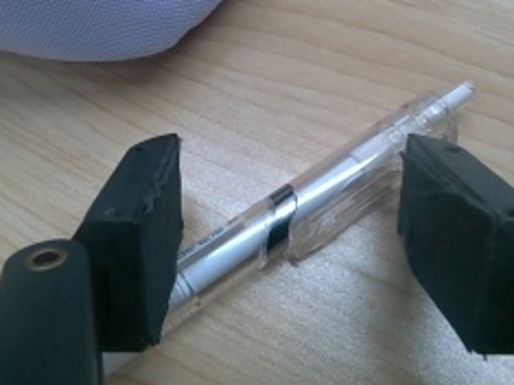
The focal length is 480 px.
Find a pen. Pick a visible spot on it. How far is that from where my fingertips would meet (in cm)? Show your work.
Where the fingertips would meet: pixel (288, 171), depth ≈ 11.2 cm
Pen: pixel (291, 224), depth ≈ 10.0 cm
Ahead = object depth - fingertip depth = 10.0 - 11.2 = -1.2 cm
Right of the fingertips ≈ 0.0 cm
Down from the fingertips ≈ 1.0 cm
Straight-line distance = sqrt(ahead^2 + right^2 + down^2) = sqrt((-1.2)^2 + 0.0^2 + 1.0^2) = 1.6 cm
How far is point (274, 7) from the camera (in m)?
0.139
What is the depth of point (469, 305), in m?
0.070
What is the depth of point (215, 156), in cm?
11.7
